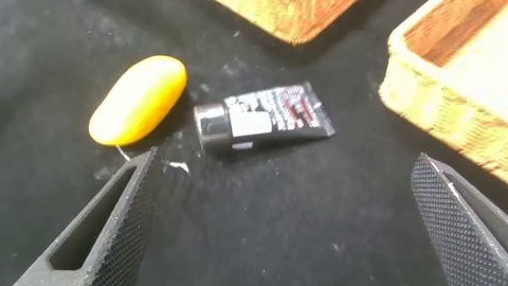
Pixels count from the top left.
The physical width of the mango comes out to 63mm.
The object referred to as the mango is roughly 120mm long.
